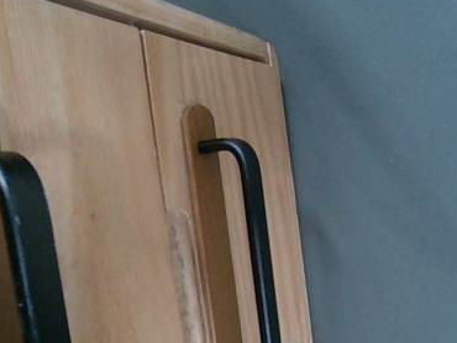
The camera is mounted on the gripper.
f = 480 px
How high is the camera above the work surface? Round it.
36 centimetres

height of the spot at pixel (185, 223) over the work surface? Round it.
16 centimetres

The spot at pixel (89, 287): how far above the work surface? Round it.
23 centimetres

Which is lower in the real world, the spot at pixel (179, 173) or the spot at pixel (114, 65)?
The spot at pixel (179, 173)

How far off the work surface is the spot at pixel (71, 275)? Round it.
24 centimetres

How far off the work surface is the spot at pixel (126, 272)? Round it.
21 centimetres

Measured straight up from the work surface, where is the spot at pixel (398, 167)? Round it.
0 centimetres

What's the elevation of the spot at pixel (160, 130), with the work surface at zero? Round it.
17 centimetres

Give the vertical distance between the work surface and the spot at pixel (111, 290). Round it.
22 centimetres

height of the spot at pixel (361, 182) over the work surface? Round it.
0 centimetres

